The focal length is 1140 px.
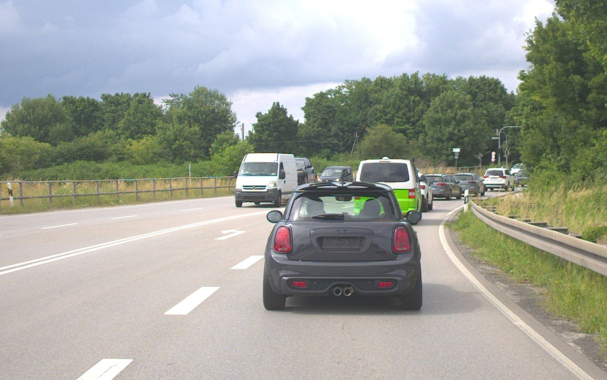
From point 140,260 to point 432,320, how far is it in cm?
922

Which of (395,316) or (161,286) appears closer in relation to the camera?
(395,316)

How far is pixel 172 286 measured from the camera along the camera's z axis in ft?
50.6

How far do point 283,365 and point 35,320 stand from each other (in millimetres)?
3756

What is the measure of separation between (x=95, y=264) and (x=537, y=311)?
8739 mm

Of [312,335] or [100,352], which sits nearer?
[100,352]

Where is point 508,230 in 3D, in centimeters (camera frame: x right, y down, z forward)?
(381, 75, 2124)

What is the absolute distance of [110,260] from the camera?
781 inches

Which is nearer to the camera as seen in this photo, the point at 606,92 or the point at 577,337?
the point at 577,337

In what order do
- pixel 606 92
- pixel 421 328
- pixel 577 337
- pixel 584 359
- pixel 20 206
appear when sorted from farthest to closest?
pixel 606 92 > pixel 20 206 > pixel 421 328 > pixel 577 337 > pixel 584 359

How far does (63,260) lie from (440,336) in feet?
34.5

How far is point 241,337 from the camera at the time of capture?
34.7 feet

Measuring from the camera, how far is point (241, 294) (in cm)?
1437

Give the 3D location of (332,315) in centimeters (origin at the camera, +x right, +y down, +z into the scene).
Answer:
(31, 133, 1214)

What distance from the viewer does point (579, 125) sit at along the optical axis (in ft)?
147

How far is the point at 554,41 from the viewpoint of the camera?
47165mm

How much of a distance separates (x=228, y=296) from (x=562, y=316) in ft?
13.7

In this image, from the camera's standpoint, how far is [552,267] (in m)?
15.5

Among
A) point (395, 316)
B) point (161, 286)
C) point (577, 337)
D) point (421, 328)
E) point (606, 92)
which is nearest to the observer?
point (577, 337)

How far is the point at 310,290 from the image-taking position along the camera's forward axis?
11.7 metres

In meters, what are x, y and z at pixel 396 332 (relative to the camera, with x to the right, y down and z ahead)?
(0.91, 1.37, 11.06)

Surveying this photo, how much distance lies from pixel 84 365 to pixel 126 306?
4129mm

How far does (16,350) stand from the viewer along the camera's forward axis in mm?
9694
